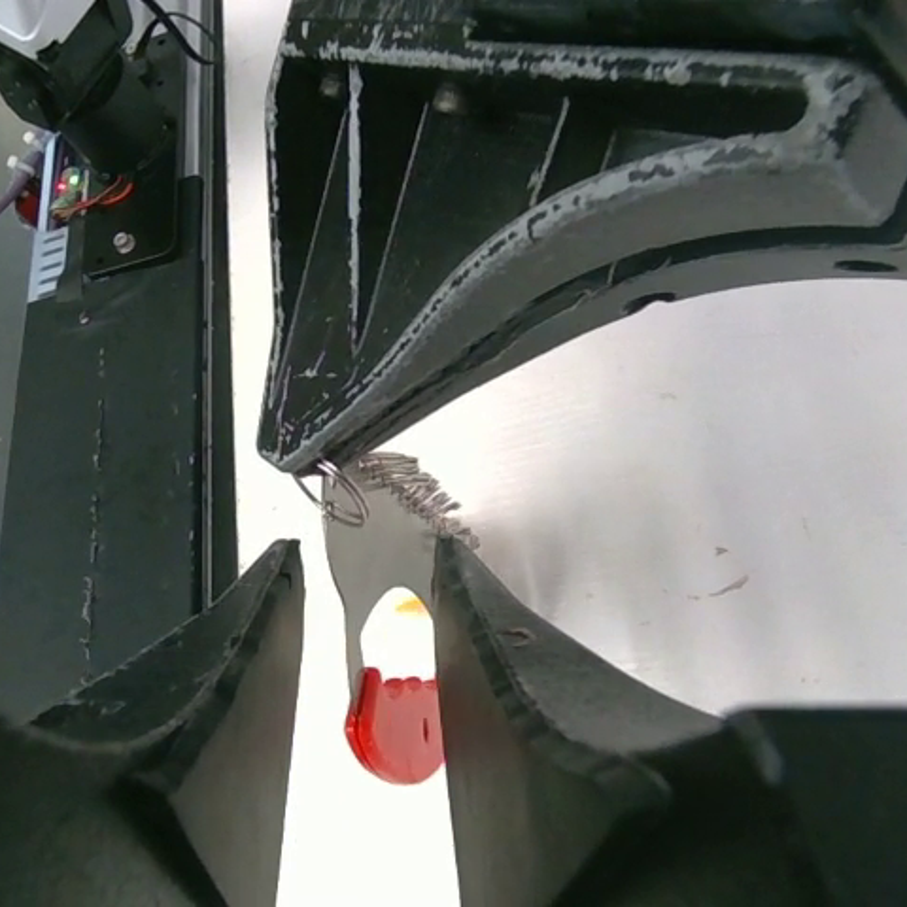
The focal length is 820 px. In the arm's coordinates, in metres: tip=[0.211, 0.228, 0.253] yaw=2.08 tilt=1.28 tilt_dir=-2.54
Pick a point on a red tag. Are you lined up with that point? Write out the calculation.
Red tag: at (392, 722)
Where the gripper would land if lowered vertically: (537, 691)
Error right in the image ≈ -0.014 m
Error up in the image ≈ -0.024 m
Image right, in the arm's axes = (cos(yaw), sin(yaw)) = (cos(2.08), sin(2.08)) = (-0.487, 0.873)
Image up, in the arm's axes = (-sin(yaw), cos(yaw)) = (-0.873, -0.487)
Move = error right × image right + error up × image up = -0.014 × (-0.487, 0.873) + (-0.024) × (-0.873, -0.487) = (0.028, -0.001) m
Goal = tip + move = (0.211, 0.228) + (0.028, -0.001) = (0.239, 0.227) m
Length of the move = √(0.028² + (-0.001)²) = 0.028 m
Lined up (within 0.02 m)? 0.028 ≥ 0.02, so no
